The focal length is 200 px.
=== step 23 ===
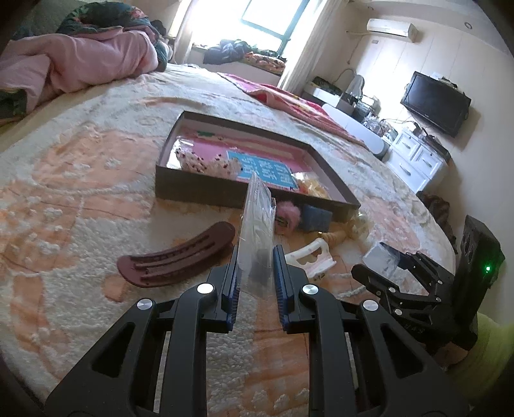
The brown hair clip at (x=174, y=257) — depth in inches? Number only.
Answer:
5.6
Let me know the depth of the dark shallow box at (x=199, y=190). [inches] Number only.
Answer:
8.2
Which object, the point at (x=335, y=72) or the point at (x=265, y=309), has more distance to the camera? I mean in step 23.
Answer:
point at (x=335, y=72)
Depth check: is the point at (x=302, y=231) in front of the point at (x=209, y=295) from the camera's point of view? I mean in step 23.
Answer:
Nope
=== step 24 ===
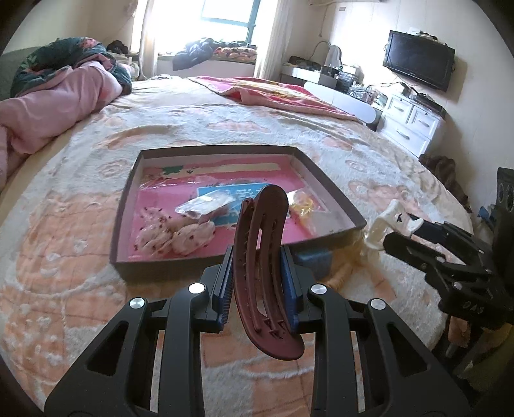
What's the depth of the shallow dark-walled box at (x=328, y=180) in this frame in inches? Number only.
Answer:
12.3
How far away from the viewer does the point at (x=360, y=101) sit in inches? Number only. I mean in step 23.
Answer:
82.5
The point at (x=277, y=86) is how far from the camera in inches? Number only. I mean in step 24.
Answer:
51.3
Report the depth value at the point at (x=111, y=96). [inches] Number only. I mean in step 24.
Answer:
23.9
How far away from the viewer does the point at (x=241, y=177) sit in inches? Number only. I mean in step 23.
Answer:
11.3
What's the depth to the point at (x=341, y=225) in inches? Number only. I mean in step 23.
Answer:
11.7
